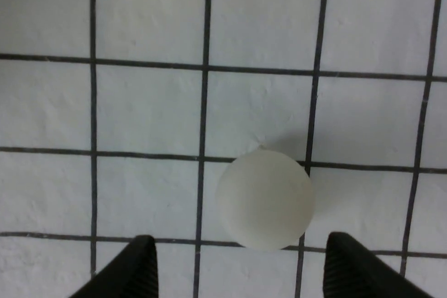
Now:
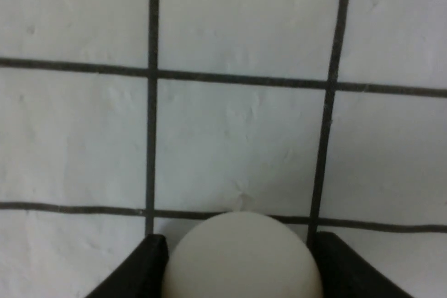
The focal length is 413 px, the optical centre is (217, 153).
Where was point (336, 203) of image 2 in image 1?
[322, 152]
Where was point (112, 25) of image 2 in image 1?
[181, 39]
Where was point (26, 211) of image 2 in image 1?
[125, 157]
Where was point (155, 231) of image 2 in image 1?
[204, 170]
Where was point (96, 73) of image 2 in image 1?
[170, 68]
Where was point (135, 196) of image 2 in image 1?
[193, 147]
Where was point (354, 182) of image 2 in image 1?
[334, 136]
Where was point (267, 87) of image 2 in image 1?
[275, 75]
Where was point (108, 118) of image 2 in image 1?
[177, 96]
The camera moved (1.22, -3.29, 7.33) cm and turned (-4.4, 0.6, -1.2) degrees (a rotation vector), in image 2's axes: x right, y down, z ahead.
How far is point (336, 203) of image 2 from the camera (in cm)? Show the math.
Match in image 1: (322, 152)
Lens distortion: small
Without the rotation = (322, 152) rotated by (4.4, -0.6, 1.2) degrees = (318, 122)
Disparity in y = 122 - 203 = -81 px
Pixels from centre = 122 - 153 = -31 px
Depth = (focal length · move down - pixels from centre · move ahead) / disparity = (413 · (-3.29) - (-31) · 7.33) / (-81) = (-1358.77 - (-227.23)) / (-81) = -1131.54 / (-81) = 14.0 cm
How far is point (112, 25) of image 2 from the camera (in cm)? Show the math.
Match in image 1: (181, 39)
Lens distortion: small
Without the rotation = (181, 39) rotated by (4.4, -0.6, 1.2) degrees = (178, 3)
Disparity in x = 178 - 112 = 66 px
Pixels from centre = 178 - 217 = -39 px
Depth = (focal length · move right - pixels from centre · move ahead) / disparity = (413 · 1.22 - (-39) · 7.33) / 66 = (503.86 - (-285.87)) / 66 = 789.73 / 66 = 12.0 cm
